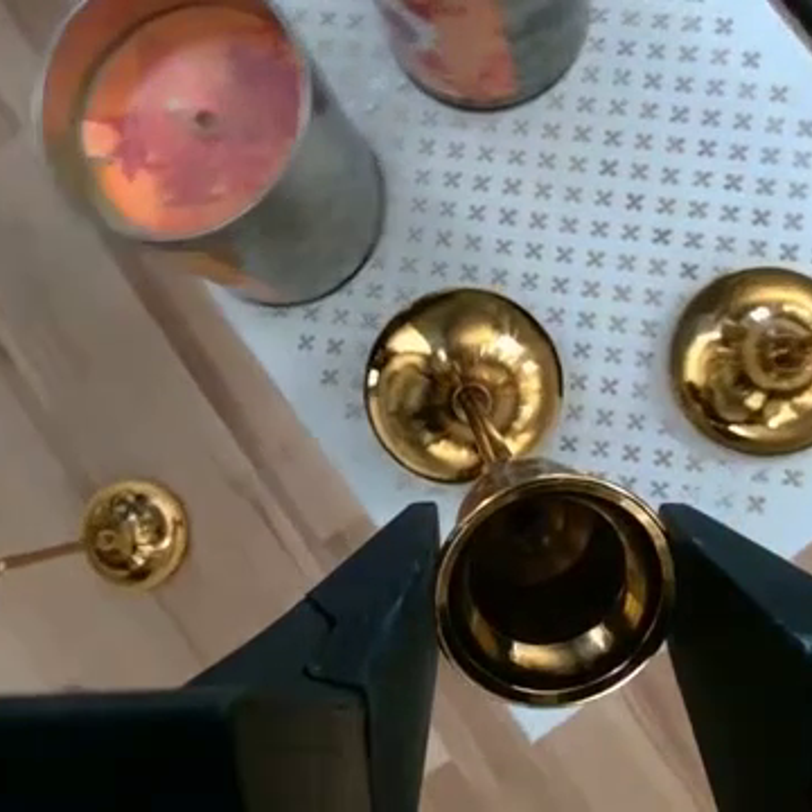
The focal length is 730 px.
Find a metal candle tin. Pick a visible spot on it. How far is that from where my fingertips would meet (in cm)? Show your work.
Where the fingertips would meet: pixel (561, 532), depth ≈ 10.9 cm
Metal candle tin: pixel (488, 53), depth ≈ 23.0 cm
Forward = object depth − fingertip depth = 23.0 − 10.9 = 12.1 cm
Right of the fingertips ≈ -1.1 cm
Down from the fingertips ≈ -13.1 cm
Straight-line distance = √(forward² + right² + down²) = √(12.1² + (-1.1)² + (-13.1)²) = 17.9 cm
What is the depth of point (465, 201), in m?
0.27
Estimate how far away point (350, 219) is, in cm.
24.1
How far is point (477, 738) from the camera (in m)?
0.41
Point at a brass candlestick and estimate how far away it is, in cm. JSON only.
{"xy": [131, 542], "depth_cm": 41.9}
